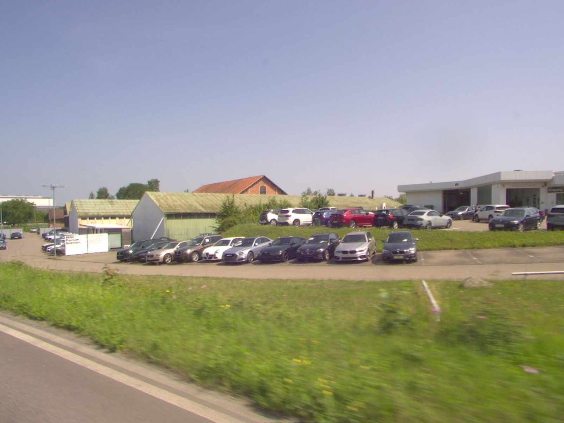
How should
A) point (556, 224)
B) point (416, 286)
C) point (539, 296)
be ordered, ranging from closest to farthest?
1. point (539, 296)
2. point (416, 286)
3. point (556, 224)

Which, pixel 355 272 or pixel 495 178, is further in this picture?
pixel 495 178

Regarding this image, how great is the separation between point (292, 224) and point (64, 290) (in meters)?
23.6

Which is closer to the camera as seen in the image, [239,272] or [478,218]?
[239,272]

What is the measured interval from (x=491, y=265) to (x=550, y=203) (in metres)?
35.5

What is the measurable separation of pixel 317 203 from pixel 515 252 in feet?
96.5

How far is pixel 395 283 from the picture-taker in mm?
11833

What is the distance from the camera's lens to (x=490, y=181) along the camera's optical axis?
44.3 m

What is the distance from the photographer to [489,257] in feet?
55.9

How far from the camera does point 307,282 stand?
13.0m

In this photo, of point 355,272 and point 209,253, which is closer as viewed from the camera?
point 355,272

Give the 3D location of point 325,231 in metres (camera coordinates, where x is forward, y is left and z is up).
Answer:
(26.87, -3.44, -1.47)

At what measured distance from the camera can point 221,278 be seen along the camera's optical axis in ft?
52.0

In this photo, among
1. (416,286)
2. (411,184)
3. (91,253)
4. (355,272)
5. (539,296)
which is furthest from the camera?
(411,184)

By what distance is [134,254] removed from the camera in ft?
92.1

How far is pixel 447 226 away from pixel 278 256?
1362cm

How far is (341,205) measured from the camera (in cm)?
6872

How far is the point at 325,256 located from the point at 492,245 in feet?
32.2

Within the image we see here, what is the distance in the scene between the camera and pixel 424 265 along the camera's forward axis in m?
16.4

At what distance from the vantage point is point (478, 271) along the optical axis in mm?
13744

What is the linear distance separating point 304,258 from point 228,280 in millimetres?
6153

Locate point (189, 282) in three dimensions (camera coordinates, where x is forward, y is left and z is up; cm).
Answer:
(1470, 387, -286)

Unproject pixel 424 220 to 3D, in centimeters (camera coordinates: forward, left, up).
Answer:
(2398, -1007, -57)
